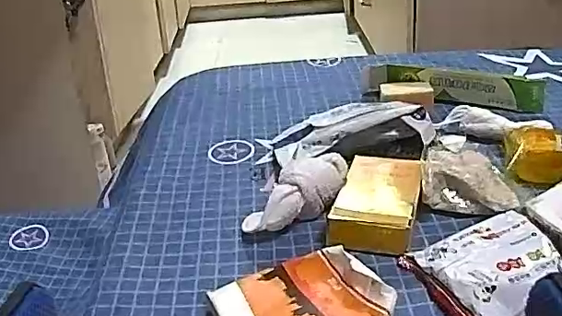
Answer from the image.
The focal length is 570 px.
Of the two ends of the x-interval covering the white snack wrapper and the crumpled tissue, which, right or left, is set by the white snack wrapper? right
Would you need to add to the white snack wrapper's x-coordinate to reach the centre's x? no
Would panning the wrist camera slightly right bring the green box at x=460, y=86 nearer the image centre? yes
